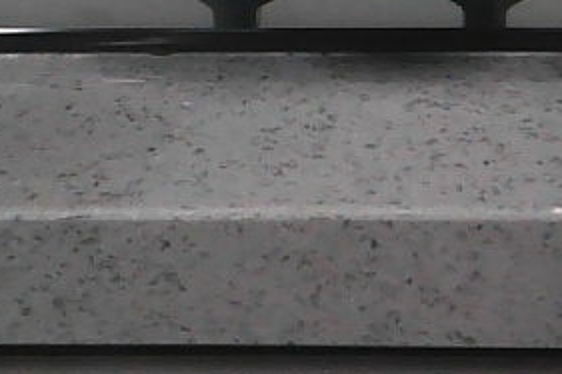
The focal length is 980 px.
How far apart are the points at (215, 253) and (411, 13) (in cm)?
63.7
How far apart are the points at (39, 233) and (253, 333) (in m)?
0.058
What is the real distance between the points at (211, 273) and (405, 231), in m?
0.048
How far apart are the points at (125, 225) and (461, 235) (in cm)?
8.0
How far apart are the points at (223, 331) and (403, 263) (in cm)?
4.9
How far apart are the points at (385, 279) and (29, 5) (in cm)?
68.9
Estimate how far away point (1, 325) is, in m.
0.246
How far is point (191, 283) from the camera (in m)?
0.240
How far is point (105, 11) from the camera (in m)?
0.862
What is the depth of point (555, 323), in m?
0.243
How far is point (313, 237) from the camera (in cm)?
23.4
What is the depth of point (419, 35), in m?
0.312
